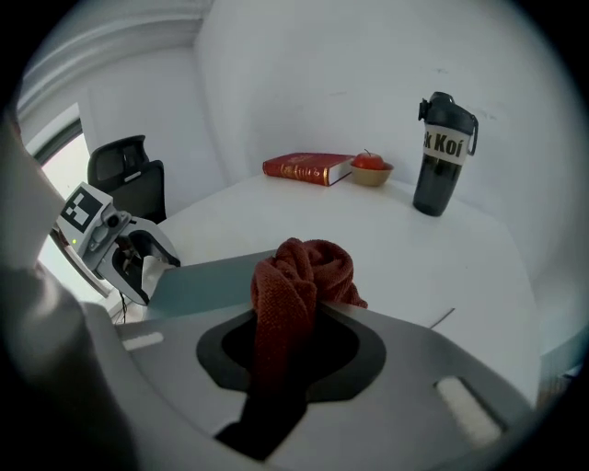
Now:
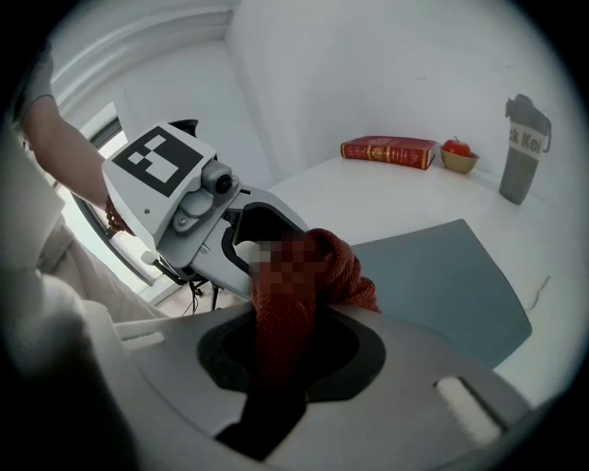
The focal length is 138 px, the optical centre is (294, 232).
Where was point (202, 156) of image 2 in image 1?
[102, 205]
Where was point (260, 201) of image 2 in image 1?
[140, 229]
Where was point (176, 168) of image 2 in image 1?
[87, 215]
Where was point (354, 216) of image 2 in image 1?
[222, 237]
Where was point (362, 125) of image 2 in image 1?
[292, 142]
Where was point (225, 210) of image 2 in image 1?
[116, 236]
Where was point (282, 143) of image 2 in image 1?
[230, 154]
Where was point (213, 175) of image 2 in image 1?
[107, 216]
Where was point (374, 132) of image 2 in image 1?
[300, 149]
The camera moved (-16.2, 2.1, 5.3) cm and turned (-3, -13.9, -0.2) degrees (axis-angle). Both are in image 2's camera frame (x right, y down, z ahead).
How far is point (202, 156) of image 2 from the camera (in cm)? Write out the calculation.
In image 1: (102, 205)
Lens distortion: too large to triangulate
Depth ≈ 10.1 cm
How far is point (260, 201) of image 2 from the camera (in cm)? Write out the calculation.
In image 1: (140, 229)
Lens distortion: too large to triangulate
Depth ≈ 15.1 cm
